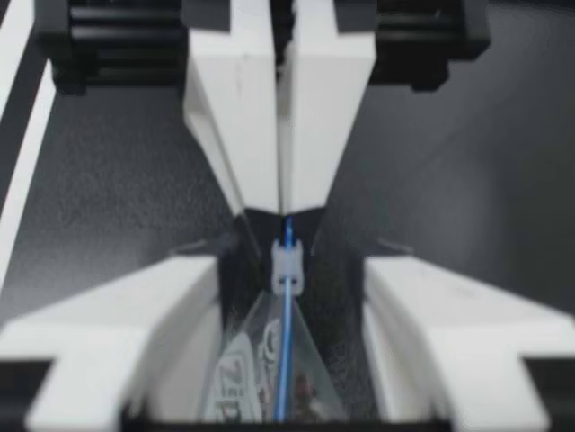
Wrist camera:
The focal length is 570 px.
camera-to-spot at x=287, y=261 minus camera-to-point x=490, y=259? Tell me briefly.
About -179mm.

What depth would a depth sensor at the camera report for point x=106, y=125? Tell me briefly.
Roughly 346mm from the viewpoint.

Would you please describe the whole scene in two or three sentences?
A gripper with pale fingers and black parts reaches down over a dark surface. Just below its fingertips is a clear plastic bag with pale lettering and a blue strip. Other blurry pale and black parts are in the lower corners, and there are white stripes at the upper left.

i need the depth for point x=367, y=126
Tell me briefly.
365mm, roughly.

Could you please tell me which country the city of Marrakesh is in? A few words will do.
It is in Morocco.

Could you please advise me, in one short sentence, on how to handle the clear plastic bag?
Hold it gently by its top edge so that the thin plastic doesn't tear.

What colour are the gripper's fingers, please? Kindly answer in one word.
White

